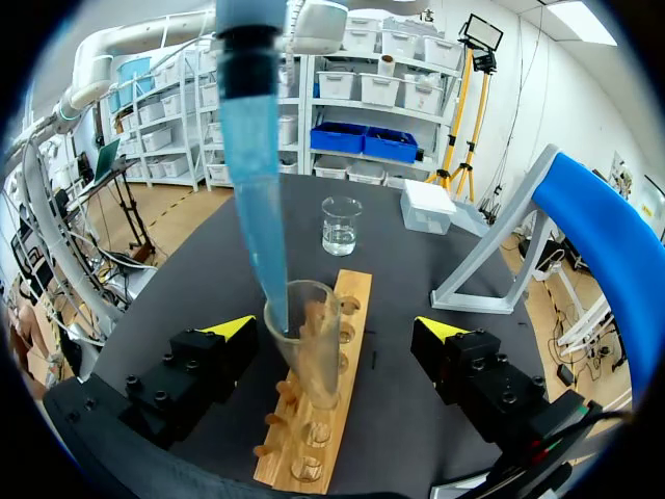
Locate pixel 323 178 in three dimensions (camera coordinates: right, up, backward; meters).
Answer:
(-0.040, 0.193, -0.639)

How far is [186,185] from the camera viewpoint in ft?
7.507

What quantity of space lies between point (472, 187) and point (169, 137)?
374.1 cm

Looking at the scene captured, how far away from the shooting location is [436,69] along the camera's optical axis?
1.087 m

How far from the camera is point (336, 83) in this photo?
135.7 centimetres

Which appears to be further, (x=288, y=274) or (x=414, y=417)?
(x=288, y=274)

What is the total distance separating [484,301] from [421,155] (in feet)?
5.339

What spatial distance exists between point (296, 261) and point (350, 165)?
1779 mm

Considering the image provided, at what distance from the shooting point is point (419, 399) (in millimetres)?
191

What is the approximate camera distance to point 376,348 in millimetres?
247

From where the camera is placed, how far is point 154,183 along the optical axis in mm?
2409

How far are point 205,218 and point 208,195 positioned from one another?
0.477 m

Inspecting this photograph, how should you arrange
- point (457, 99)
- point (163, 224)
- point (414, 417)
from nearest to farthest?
point (414, 417)
point (457, 99)
point (163, 224)

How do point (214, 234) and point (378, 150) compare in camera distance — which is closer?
point (214, 234)

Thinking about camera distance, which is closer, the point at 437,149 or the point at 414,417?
the point at 414,417

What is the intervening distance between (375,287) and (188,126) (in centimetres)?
307.3

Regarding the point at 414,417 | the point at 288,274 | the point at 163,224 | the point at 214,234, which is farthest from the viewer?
the point at 163,224

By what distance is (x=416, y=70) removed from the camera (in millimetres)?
1368

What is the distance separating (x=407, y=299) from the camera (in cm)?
30.9

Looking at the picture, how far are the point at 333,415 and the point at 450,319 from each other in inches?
9.26

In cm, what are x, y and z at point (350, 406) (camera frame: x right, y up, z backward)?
(1.5, -17.7, -18.8)

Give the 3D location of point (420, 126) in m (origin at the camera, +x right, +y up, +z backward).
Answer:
(0.828, 1.154, -1.849)

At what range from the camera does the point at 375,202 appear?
0.541 meters
